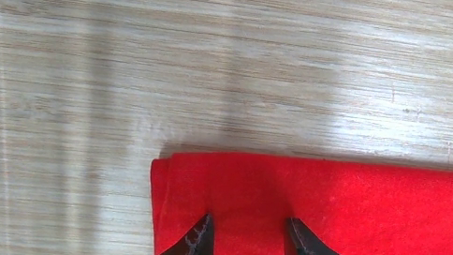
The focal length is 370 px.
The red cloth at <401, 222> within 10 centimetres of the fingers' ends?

Yes.

